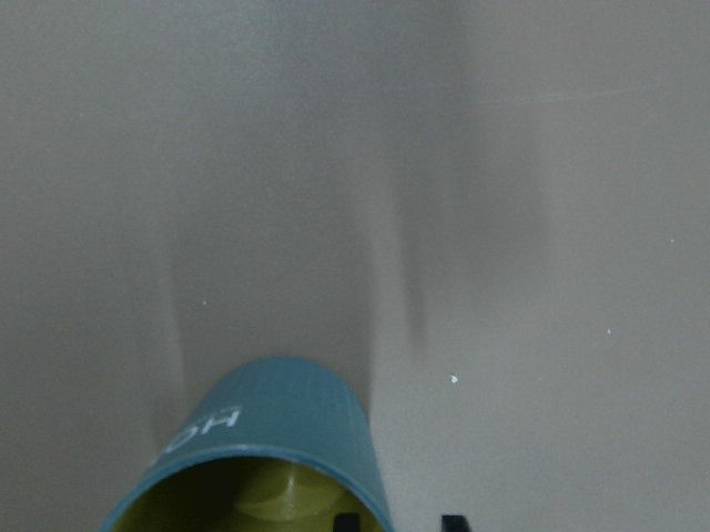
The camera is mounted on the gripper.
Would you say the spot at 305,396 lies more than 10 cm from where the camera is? yes
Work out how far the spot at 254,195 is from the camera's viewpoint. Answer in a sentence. The depth of the spot at 254,195 is 21 cm.
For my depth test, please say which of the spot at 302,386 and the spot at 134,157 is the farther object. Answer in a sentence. Comparing how far the spot at 302,386 and the spot at 134,157 are from the camera, the farther is the spot at 134,157.
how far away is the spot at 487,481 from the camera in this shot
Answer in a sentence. The picture puts the spot at 487,481 at a depth of 23 cm.
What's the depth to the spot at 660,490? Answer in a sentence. The picture puts the spot at 660,490 at a depth of 23 cm.
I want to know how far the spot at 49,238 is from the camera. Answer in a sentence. The camera's distance to the spot at 49,238 comes out to 21 cm.
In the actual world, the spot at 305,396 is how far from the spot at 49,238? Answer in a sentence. The spot at 305,396 and the spot at 49,238 are 13 cm apart.
